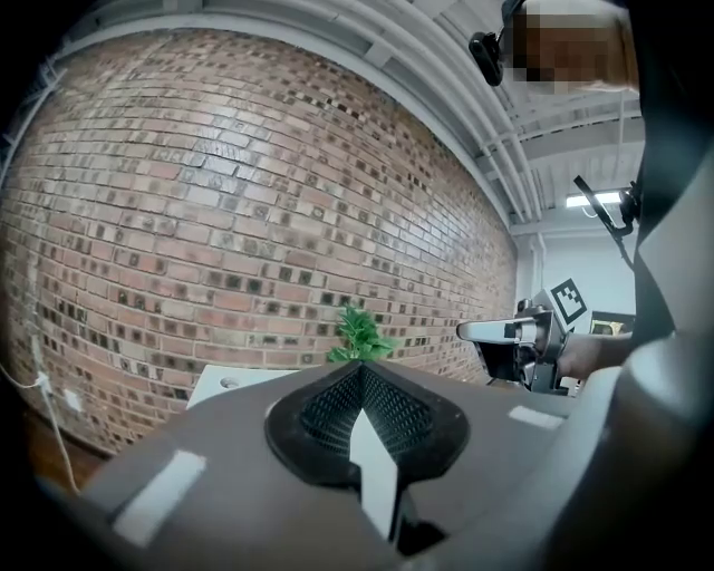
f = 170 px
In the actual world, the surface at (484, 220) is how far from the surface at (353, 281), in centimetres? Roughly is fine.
About 164cm apart.
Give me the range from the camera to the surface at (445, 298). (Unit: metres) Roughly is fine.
1.04m or so.
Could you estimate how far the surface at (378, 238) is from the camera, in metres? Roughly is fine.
It's 0.74m away.
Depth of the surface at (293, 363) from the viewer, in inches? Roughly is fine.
Estimated at 22in.
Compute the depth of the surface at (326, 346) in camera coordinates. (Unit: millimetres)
Its depth is about 633mm.
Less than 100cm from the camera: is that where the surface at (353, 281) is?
Yes.
